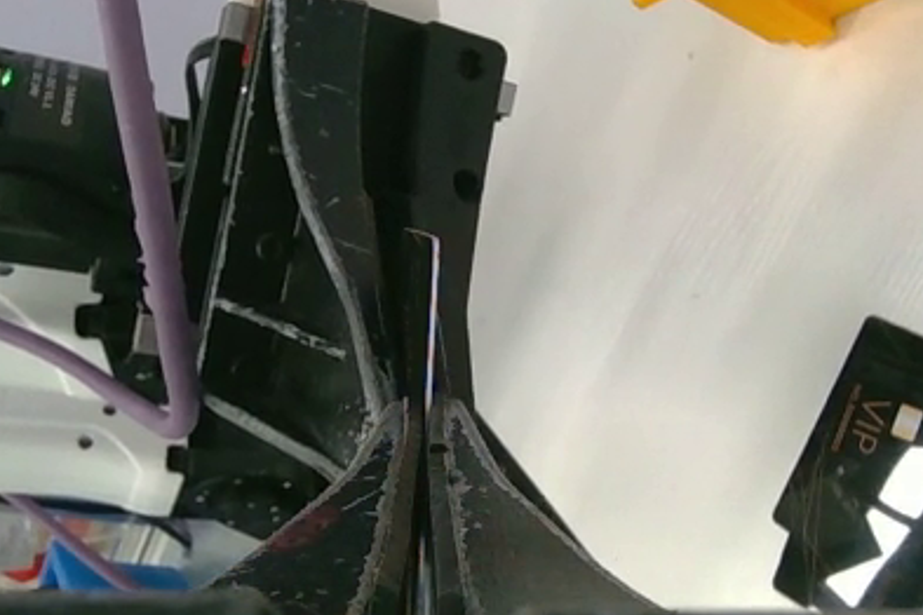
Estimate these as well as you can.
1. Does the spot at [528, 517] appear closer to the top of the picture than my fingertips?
no
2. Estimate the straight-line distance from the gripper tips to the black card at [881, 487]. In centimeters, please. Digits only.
22.5
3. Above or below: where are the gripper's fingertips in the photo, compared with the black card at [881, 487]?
above
